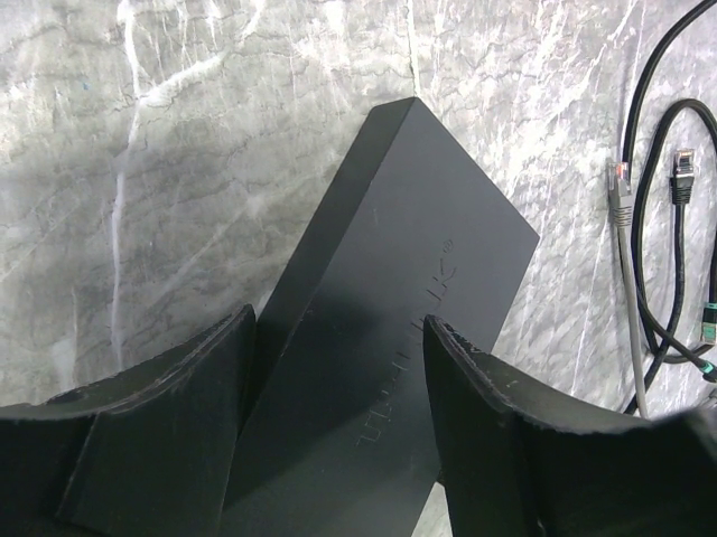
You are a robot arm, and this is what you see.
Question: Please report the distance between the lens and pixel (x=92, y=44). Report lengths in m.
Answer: 0.12

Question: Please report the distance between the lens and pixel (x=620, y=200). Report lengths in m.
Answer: 0.29

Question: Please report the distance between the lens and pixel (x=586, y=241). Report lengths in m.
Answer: 0.28

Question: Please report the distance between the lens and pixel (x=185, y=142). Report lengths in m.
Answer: 0.13

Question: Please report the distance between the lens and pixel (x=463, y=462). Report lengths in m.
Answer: 0.09

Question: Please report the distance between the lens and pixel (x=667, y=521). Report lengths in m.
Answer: 0.04

